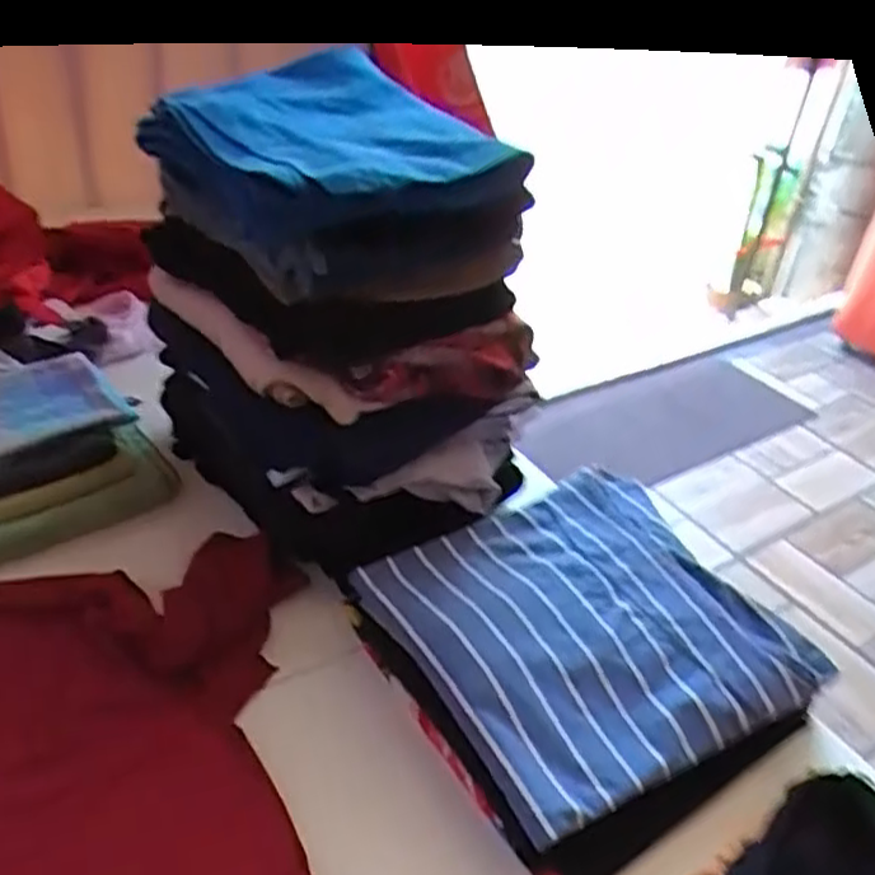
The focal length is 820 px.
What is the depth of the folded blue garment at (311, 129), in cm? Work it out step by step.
Opposite edges: (147, 153), (530, 153)
Actual span ≈ 27.2 cm
Span in the image = 530 - 147 = 383 px
Distance from the camera = focal length * actual span / span in the image = 820 * 27.2 / 383 = 58.2 cm
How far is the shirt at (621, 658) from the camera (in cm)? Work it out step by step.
Opposite edges: (509, 806), (812, 642)
Actual span ≈ 24.8 cm
Span in the image = sqrt((812 - 509)^2 + (806 - 642)^2) = 345 px
Distance from the camera = focal length * actual span / span in the image = 820 * 24.8 / 345 = 58.9 cm
